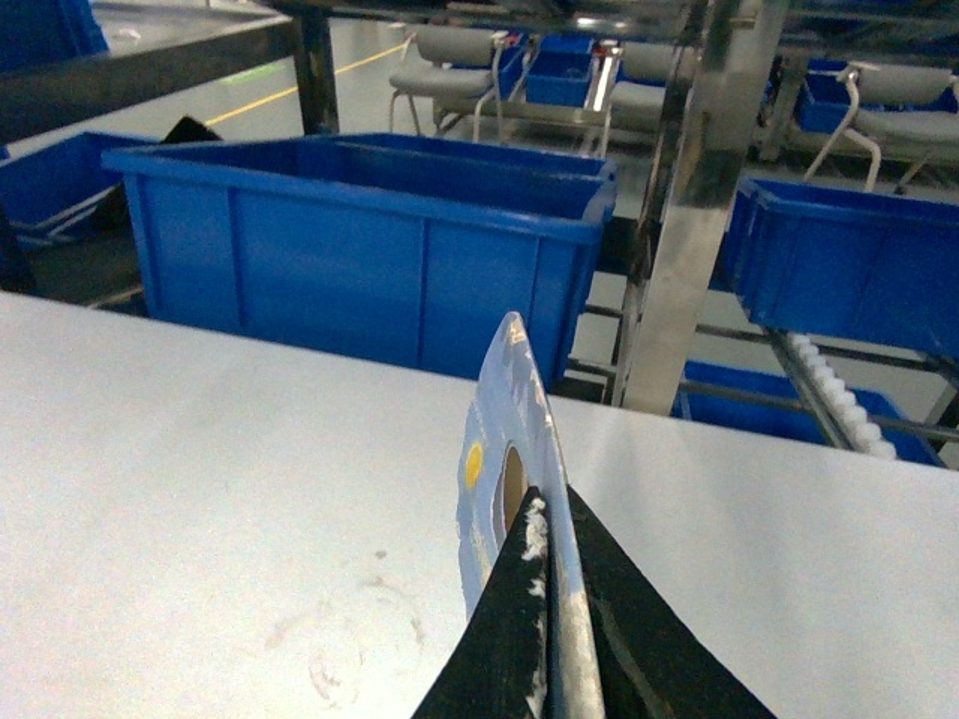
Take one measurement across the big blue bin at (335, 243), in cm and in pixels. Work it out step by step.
True size ≈ 43.9 cm
Edges: (131, 209), (588, 286)
Size in pixels = sqrt((588 - 131)^2 + (286 - 209)^2) = 463 px
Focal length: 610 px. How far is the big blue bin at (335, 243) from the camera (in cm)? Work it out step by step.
Distance from the camera = focal length * true size / size in pixels = 610 * 43.9 / 463 = 57.8 cm
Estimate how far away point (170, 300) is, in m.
0.612
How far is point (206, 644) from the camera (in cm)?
30.7
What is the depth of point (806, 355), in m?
0.761
